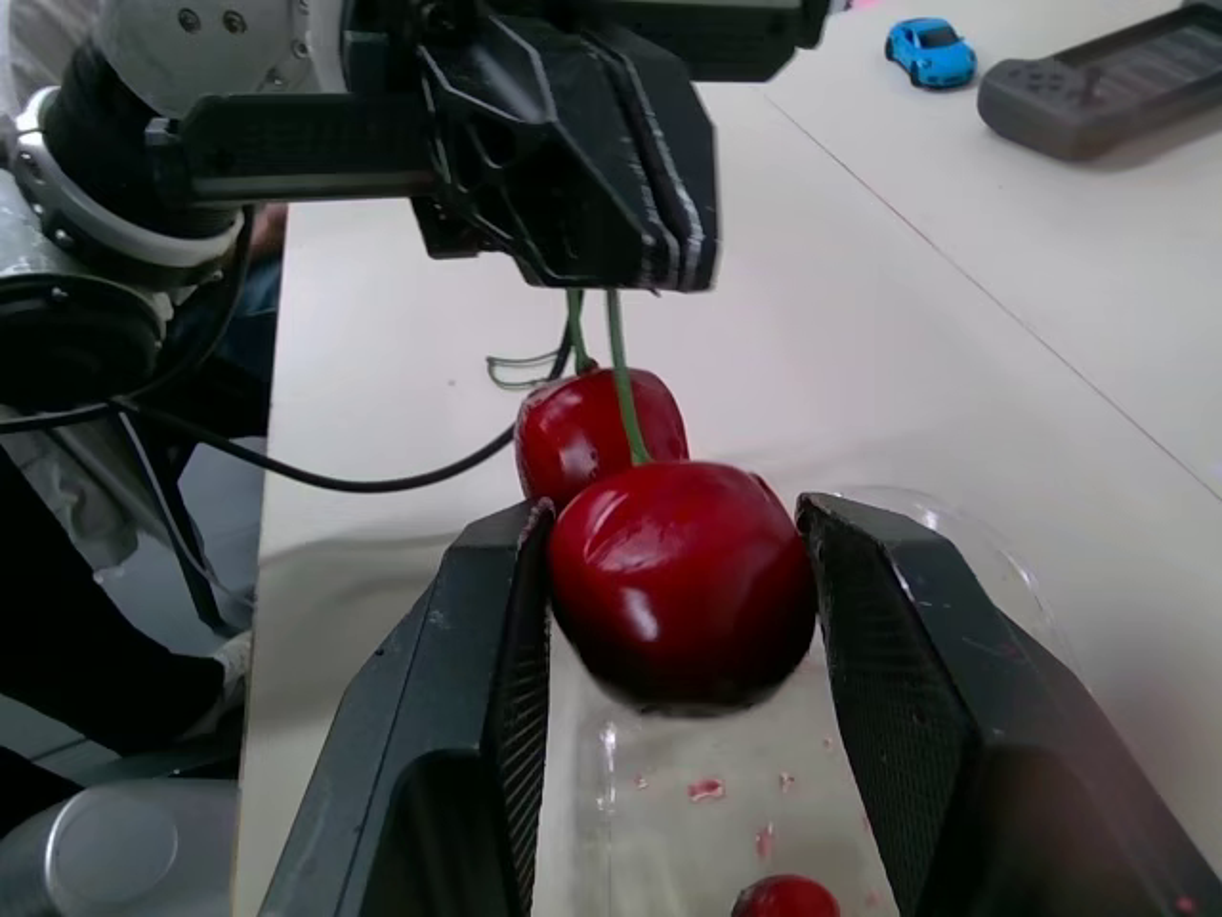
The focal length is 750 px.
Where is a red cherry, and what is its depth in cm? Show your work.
Position in the image: (680, 568)
Edge pixels: (554, 588), (812, 588)
Apparent size = 812 - 554 = 258 px
Real size ≈ 2.9 cm
Distance from the camera = focal length × real size / apparent size = 750 × 2.9 / 258 = 8.4 cm
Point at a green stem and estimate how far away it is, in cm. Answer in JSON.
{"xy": [638, 449], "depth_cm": 10.1}
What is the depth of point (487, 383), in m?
0.399
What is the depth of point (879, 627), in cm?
7.3
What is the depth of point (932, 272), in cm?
40.8
